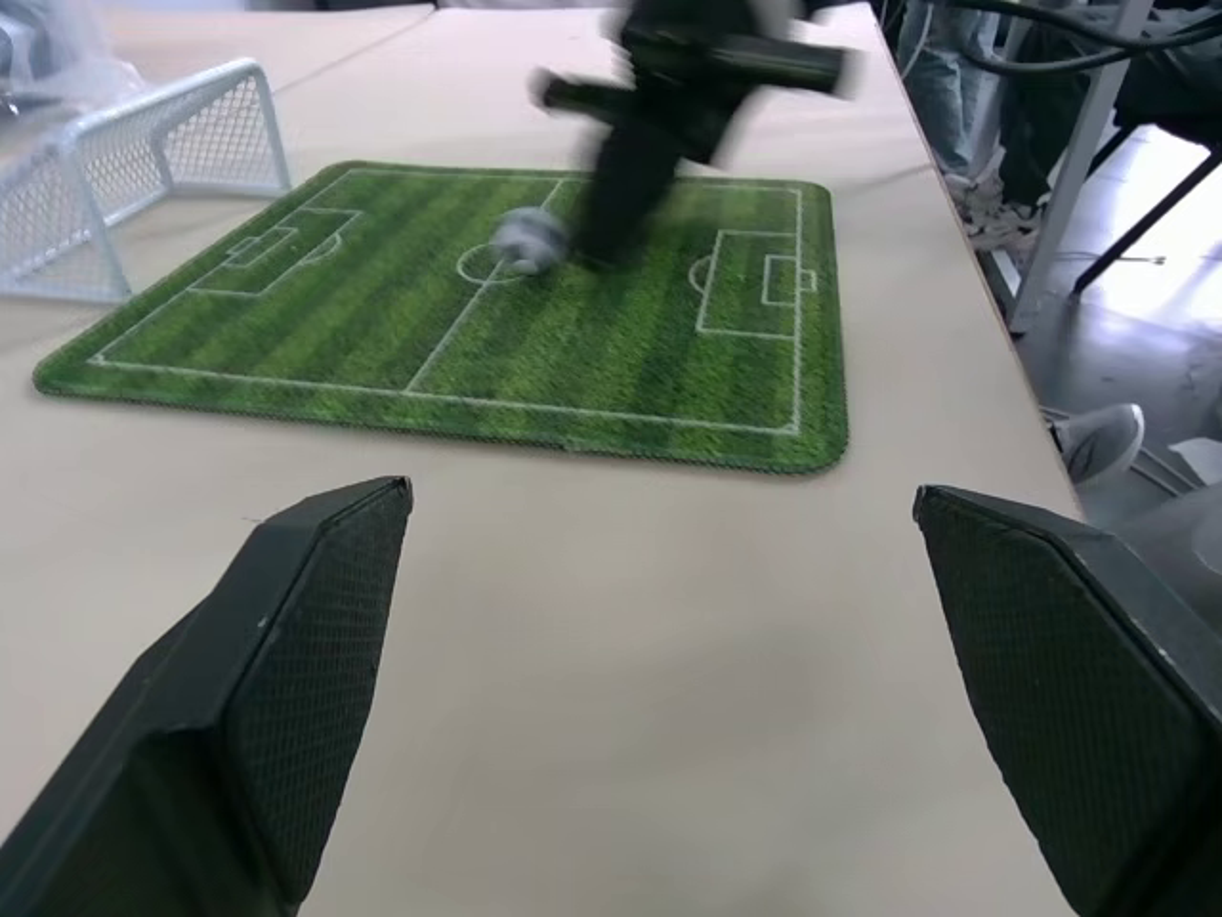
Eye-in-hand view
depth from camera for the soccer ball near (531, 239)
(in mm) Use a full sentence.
Seen from the camera, the soccer ball near (531, 239) lies at a depth of 259 millimeters.
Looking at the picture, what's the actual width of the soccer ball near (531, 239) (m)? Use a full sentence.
The physical width of the soccer ball near (531, 239) comes out to 0.025 meters.
